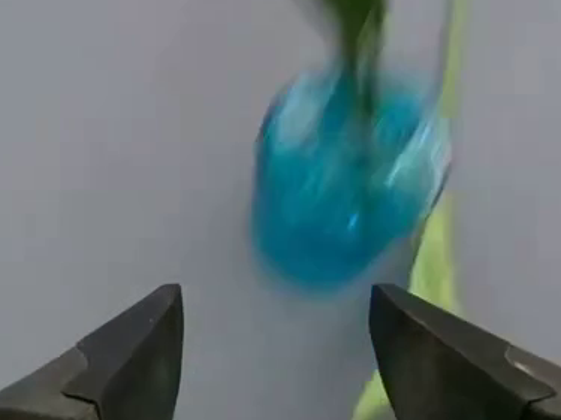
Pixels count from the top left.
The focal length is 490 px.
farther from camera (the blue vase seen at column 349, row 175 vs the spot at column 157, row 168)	spot at column 157, row 168
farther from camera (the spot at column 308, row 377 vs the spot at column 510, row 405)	spot at column 308, row 377
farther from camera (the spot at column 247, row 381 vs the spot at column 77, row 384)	spot at column 247, row 381
